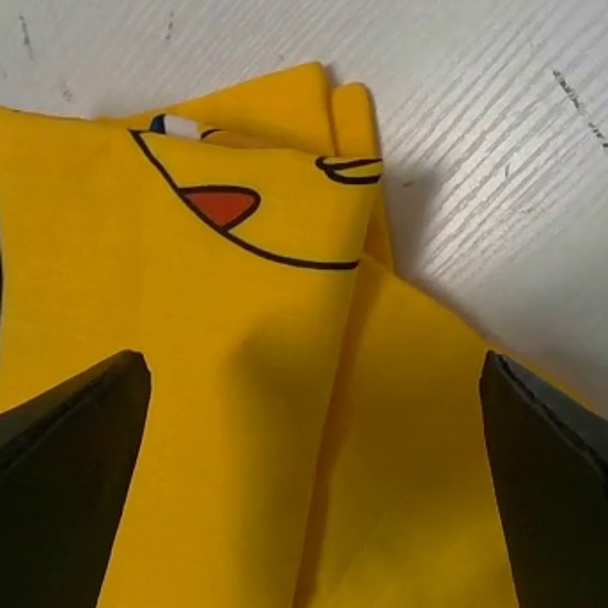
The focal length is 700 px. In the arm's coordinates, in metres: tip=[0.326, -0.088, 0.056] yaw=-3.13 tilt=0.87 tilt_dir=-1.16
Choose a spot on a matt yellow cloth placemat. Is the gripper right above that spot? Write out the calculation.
Matt yellow cloth placemat: pixel (309, 557)
Spot straight below the gripper: (368, 347)
Offset right in the picture ≈ -0.015 m
Offset up in the picture ≈ -0.058 m
Picture right, in the arm's axes = (cos(yaw), sin(yaw)) = (cos(-3.13), sin(-3.13)) = (-1.000, -0.012)
Picture up, in the arm's axes = (-sin(yaw), cos(yaw)) = (0.012, -1.000)
Move = offset right * picture right + offset up * picture up = -0.015 * (-1.000, -0.012) + (-0.058) * (0.012, -1.000) = (0.014, 0.058) m
New position = tip + move = (0.326, -0.088) + (0.014, 0.058) = (0.340, -0.030) m
Distance to move = sqrt(0.014^2 + 0.058^2) = 0.060 m
Lined up (within 0.02 m)? 0.060 >= 0.02, so no
